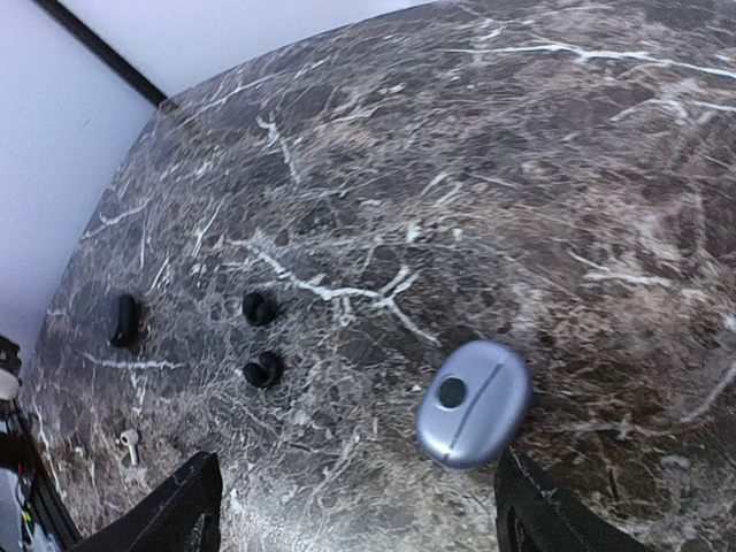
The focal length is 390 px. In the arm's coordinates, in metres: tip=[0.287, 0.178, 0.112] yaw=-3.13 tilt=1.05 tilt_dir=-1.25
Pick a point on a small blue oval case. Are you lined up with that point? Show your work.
Small blue oval case: at (476, 401)
Spot straight below the gripper: (459, 477)
Gap right in the image ≈ 0.017 m
Gap up in the image ≈ 0.033 m
Image right, in the arm's axes = (cos(yaw), sin(yaw)) = (cos(-3.13), sin(-3.13)) = (-1.000, -0.012)
Image up, in the arm's axes = (-sin(yaw), cos(yaw)) = (0.012, -1.000)
Move = gap right × image right + gap up × image up = 0.017 × (-1.000, -0.012) + 0.033 × (0.012, -1.000) = (-0.017, -0.033) m
Target = tip + move = (0.287, 0.178) + (-0.017, -0.033) = (0.270, 0.145) m
Length of the move = √((-0.017)² + (-0.033)²) = 0.037 m
Lined up (within 0.02 m)? 0.037 ≥ 0.02, so no
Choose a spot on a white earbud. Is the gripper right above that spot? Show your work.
White earbud: at (129, 437)
Spot straight below the gripper: (459, 477)
Gap right in the image ≈ -0.286 m
Gap up in the image ≈ 0.022 m
Image right, in the arm's axes = (cos(yaw), sin(yaw)) = (cos(-3.13), sin(-3.13)) = (-1.000, -0.012)
Image up, in the arm's axes = (-sin(yaw), cos(yaw)) = (0.012, -1.000)
Move = gap right × image right + gap up × image up = -0.286 × (-1.000, -0.012) + 0.022 × (0.012, -1.000) = (0.286, -0.019) m
Target = tip + move = (0.287, 0.178) + (0.286, -0.019) = (0.573, 0.159) m
Length of the move = √(0.286² + (-0.019)²) = 0.287 m
Lined up (within 0.02 m)? 0.287 ≥ 0.02, so no
